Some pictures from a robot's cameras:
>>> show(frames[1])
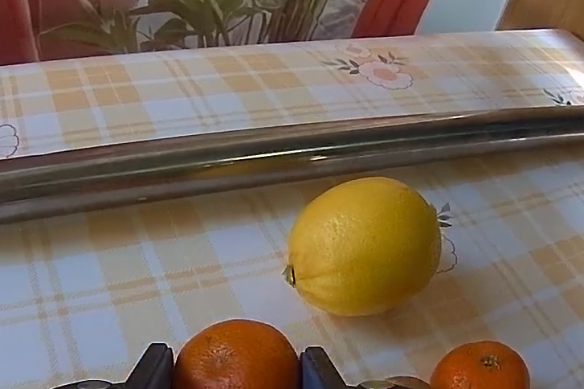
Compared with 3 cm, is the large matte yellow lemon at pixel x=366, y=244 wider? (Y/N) Y
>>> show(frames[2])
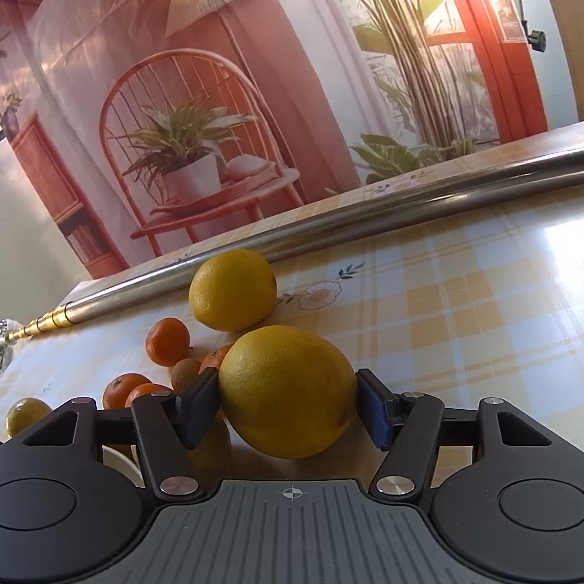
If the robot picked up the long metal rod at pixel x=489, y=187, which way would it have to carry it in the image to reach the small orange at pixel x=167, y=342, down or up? down
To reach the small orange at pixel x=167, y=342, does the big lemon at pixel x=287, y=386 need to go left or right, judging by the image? left
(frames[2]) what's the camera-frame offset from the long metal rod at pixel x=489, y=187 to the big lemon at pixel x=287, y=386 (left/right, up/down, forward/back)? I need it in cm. left: 14.5; down: 10.5; back: 11.5
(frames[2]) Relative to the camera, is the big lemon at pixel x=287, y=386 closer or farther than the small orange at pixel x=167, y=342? closer
